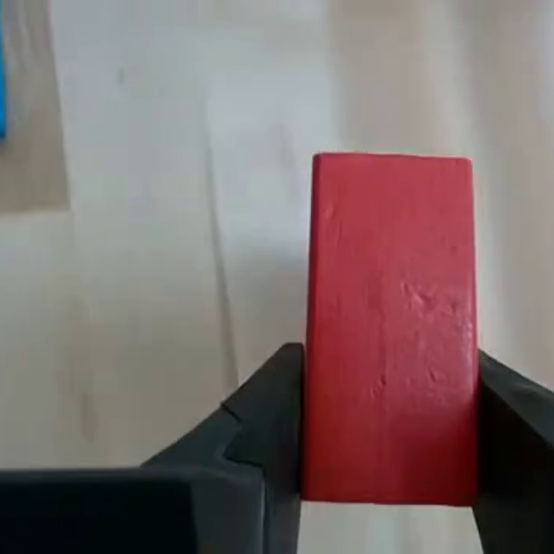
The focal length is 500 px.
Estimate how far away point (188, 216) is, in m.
0.163
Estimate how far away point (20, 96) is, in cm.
15.9
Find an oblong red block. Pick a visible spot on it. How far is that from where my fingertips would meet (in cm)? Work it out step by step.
Where the fingertips would meet: at (383, 364), depth: about 10.9 cm
Oblong red block: at (391, 374), depth: about 8.2 cm
Ahead = object depth - fingertip depth = 8.2 - 10.9 = -2.7 cm
Right of the fingertips: about -0.1 cm
Down from the fingertips: about -0.3 cm
Distance = sqrt(ahead^2 + right^2 + down^2) = sqrt((-2.7)^2 + (-0.1)^2 + (-0.3)^2) = 2.7 cm
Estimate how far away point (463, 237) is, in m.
0.087
